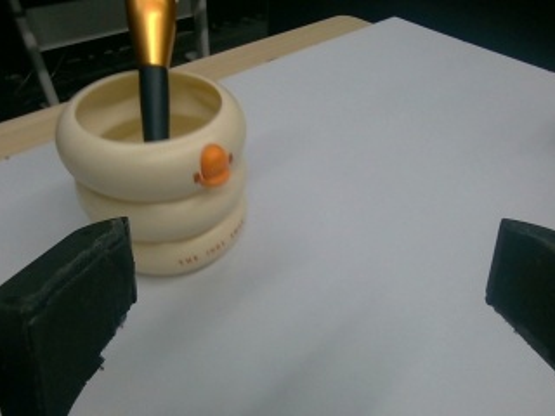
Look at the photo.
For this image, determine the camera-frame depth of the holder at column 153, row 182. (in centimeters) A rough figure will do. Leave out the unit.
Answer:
19
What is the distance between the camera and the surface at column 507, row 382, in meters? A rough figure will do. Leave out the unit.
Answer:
0.21
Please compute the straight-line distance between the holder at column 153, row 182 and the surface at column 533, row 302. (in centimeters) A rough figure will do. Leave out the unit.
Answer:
16
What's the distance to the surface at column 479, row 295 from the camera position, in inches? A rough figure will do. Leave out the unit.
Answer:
10
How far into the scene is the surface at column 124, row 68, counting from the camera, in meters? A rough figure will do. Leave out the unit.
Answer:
1.97
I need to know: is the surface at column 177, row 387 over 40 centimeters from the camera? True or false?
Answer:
false
